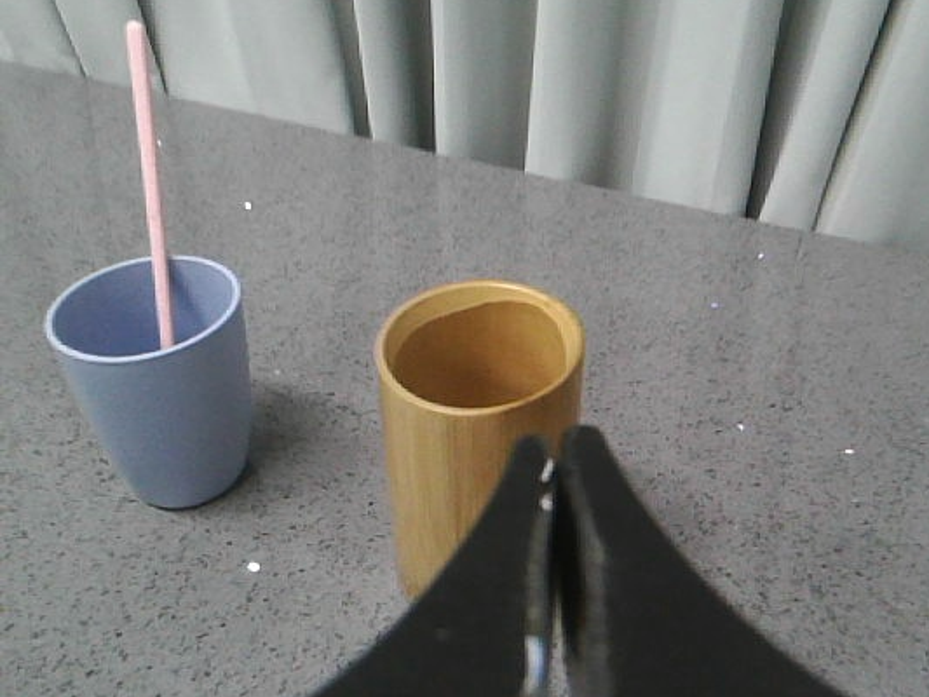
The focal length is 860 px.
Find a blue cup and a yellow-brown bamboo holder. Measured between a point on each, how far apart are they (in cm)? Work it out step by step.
Blue cup: pixel (168, 412), depth ≈ 36.9 cm
Yellow-brown bamboo holder: pixel (481, 356), depth ≈ 37.7 cm
Offset in the image plane ≈ 13.5 cm
Depth offset = 37.7 - 36.9 = 0.8 cm
Distance = √(offset in the image plane² + depth offset²) = √(13.5² + 0.8²) = 13.5 cm
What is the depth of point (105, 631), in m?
0.363
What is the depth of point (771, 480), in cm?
45.2
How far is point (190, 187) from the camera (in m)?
0.679
